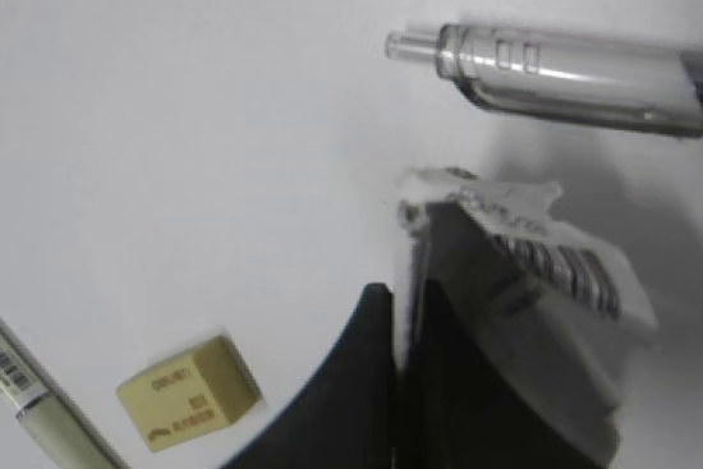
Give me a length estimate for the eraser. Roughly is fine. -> 3 cm.
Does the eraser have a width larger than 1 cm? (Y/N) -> Y.
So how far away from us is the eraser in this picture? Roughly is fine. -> 16 cm.
